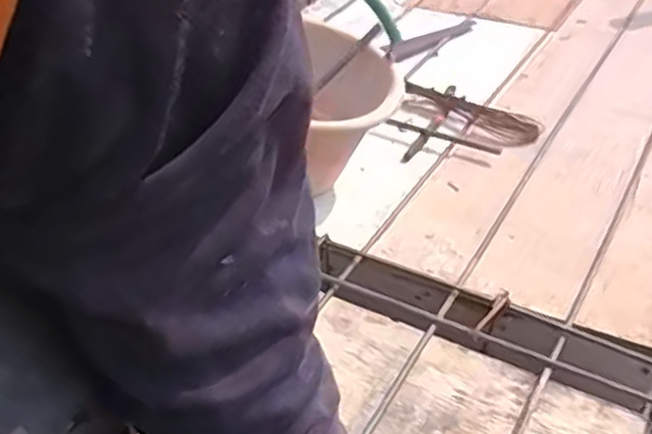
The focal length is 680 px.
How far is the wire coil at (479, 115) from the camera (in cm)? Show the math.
Edge pixels: (405, 92), (541, 132)
Physical size ≈ 22.1 cm
Size in pixels = √((541 - 405)² + (132 - 92)²) = 142 px
Depth = focal length × physical size / size in pixels = 680 × 22.1 / 142 = 105.8 cm
